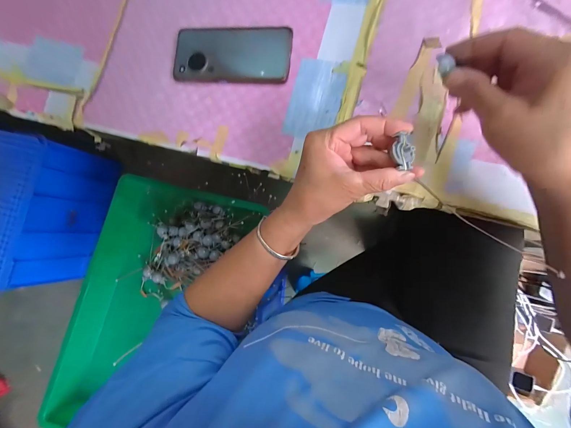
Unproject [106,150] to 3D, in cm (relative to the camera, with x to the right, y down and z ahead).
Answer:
(-87.4, -31.1, 123.6)

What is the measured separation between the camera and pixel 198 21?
374 mm

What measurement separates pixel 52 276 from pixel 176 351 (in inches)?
48.47

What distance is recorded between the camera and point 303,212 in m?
0.26

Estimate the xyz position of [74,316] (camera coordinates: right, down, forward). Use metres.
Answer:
(-0.453, 0.220, 0.544)

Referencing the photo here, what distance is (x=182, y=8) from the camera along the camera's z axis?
0.38 m

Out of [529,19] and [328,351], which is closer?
[328,351]

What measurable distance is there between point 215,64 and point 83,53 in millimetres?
245

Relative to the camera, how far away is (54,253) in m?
1.06

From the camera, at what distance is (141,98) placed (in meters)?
0.38

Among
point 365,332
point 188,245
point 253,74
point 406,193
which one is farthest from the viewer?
point 188,245

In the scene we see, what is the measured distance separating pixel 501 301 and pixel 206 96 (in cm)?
54.1

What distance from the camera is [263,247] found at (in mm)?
295

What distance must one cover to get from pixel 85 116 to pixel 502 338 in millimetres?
728

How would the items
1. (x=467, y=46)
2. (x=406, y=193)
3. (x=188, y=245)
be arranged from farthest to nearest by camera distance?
(x=188, y=245)
(x=406, y=193)
(x=467, y=46)

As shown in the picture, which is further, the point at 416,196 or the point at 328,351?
the point at 416,196

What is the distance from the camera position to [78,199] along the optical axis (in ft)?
3.68

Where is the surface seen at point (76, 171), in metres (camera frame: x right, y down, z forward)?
(-0.891, -0.182, 1.079)

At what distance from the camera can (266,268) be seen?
307 millimetres

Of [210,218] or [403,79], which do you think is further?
[210,218]

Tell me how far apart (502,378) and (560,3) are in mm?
498

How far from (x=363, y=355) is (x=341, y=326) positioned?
0.139 feet

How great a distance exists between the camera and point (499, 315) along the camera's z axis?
0.39 m
